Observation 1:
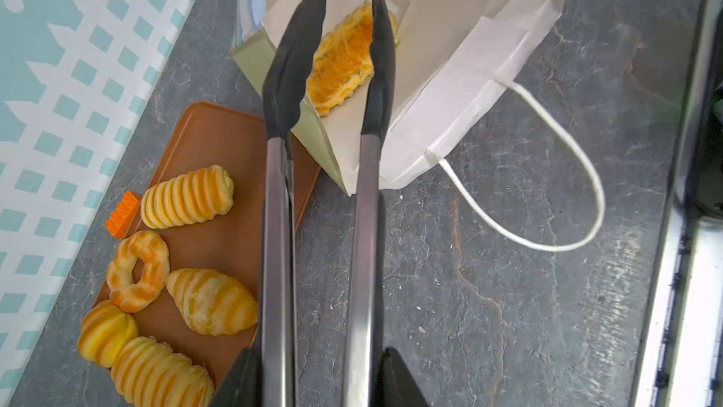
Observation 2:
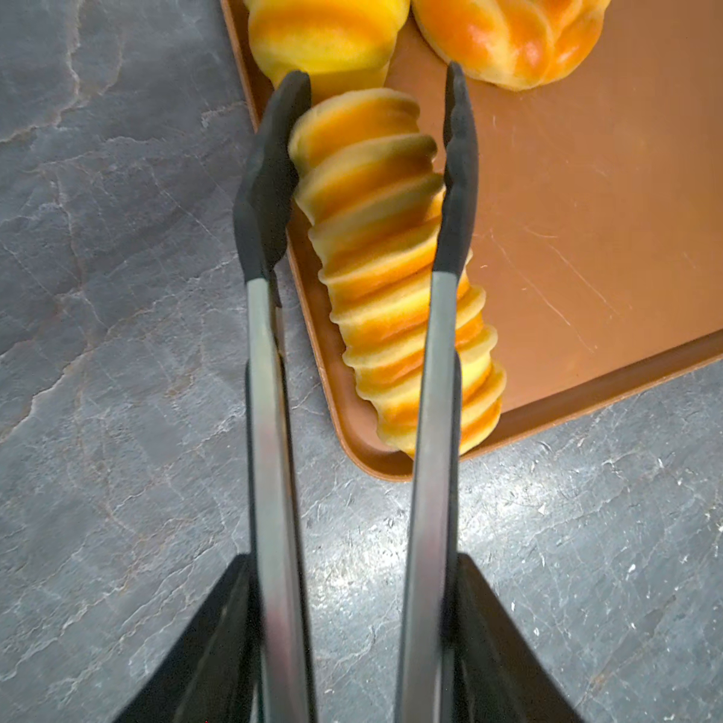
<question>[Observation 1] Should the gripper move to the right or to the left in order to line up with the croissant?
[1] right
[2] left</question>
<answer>2</answer>
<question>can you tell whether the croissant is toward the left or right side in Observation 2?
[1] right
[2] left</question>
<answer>1</answer>
